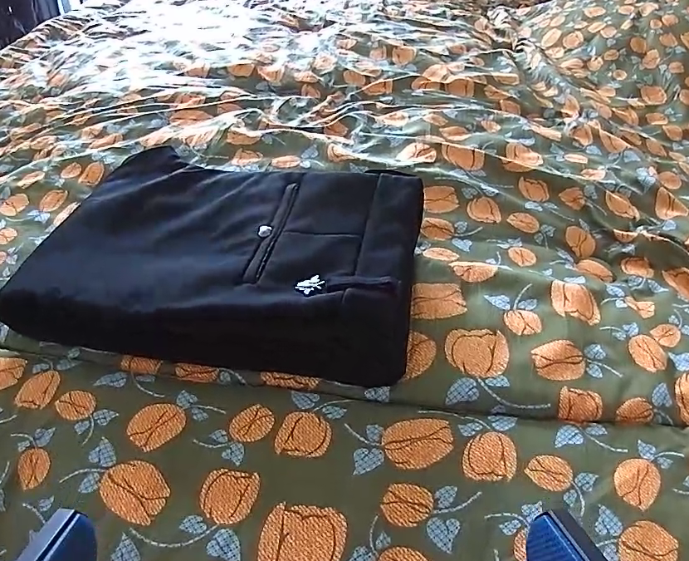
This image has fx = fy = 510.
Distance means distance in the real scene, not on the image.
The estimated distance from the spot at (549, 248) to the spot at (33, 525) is 48.0 cm.
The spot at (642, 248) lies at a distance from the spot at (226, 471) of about 43.2 cm.
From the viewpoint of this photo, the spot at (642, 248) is 44.9 cm away.
